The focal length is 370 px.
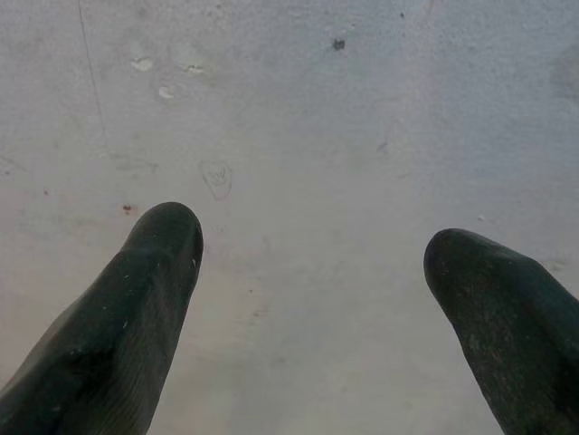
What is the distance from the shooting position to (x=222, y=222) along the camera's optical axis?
0.376 m

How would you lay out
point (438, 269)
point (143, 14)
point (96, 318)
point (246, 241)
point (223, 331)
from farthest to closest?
point (223, 331) > point (246, 241) > point (143, 14) > point (438, 269) > point (96, 318)

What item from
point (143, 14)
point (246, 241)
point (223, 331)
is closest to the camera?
point (143, 14)

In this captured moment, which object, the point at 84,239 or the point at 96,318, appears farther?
the point at 84,239

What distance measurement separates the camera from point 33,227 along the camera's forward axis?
42.5 cm

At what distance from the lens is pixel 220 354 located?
492mm

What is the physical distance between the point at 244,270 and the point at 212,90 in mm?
194

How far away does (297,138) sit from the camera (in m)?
0.314

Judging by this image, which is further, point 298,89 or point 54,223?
point 54,223

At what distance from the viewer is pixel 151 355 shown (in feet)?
0.226

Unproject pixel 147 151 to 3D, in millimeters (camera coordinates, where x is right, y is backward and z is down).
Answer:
(-137, -344, -61)

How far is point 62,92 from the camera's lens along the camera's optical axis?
0.325 meters

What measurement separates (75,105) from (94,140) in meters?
0.033

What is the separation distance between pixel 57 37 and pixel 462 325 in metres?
0.359

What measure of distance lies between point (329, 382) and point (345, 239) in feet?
0.760

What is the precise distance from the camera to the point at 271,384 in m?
0.509

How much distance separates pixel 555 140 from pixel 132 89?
343 millimetres

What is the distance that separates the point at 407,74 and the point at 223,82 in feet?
0.468

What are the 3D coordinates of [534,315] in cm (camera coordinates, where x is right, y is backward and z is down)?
(4.2, -6.5, 1.7)

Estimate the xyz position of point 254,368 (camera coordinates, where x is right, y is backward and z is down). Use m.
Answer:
(-0.053, -0.495, 0.203)

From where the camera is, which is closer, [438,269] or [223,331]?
[438,269]

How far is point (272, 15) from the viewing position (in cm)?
26.5

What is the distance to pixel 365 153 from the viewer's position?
312 mm
